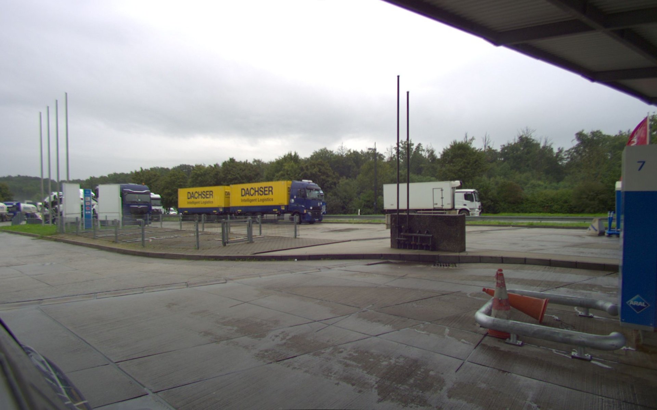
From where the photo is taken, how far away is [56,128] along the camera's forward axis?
26458 millimetres

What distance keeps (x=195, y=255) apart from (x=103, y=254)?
167 inches

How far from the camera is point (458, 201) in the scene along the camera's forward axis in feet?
115

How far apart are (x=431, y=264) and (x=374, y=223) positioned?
20678 millimetres

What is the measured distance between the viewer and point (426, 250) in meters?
9.82

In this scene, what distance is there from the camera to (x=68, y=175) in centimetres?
2526

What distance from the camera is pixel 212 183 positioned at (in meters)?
60.9

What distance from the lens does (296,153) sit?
57.3 metres

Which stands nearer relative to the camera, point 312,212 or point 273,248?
point 273,248

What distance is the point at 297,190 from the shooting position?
31062 mm

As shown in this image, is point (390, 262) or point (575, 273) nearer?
point (575, 273)

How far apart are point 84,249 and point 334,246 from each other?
10.2 meters

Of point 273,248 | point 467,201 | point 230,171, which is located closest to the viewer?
point 273,248

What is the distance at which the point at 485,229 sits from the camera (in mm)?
21825

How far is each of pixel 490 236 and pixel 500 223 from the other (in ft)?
28.3

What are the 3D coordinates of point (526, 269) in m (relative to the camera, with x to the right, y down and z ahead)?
(4.61, 1.44, 7.76)

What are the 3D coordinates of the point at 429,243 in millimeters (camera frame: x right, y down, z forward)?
(3124, 1127, 10035)

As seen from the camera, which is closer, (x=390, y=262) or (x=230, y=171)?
(x=390, y=262)

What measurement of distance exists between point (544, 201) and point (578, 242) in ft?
96.7

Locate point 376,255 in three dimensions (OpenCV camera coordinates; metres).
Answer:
(1.49, 1.40, 9.52)

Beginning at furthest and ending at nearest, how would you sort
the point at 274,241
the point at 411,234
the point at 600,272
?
1. the point at 274,241
2. the point at 411,234
3. the point at 600,272

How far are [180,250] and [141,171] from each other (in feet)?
245

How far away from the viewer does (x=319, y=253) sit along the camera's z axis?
9.78 m
